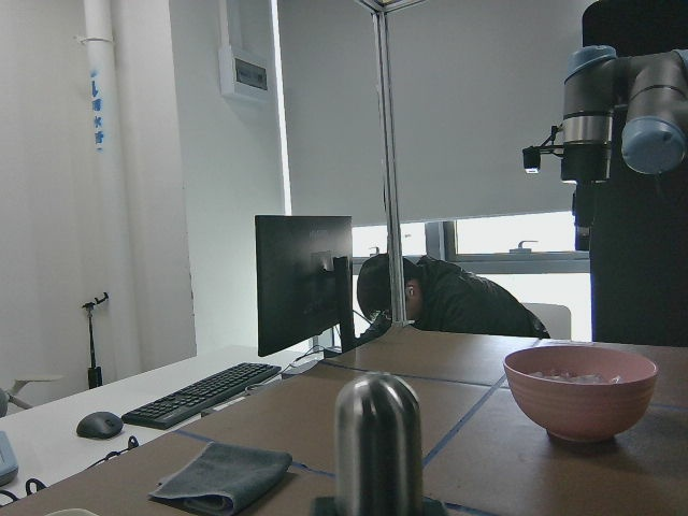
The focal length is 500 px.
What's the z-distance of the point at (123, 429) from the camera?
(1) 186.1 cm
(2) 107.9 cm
(2)
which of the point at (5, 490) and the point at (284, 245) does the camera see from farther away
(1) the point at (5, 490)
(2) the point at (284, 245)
(2)
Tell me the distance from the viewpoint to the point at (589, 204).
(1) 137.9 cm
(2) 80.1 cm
(2)
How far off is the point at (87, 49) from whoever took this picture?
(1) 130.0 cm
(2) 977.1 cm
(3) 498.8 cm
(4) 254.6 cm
(4)
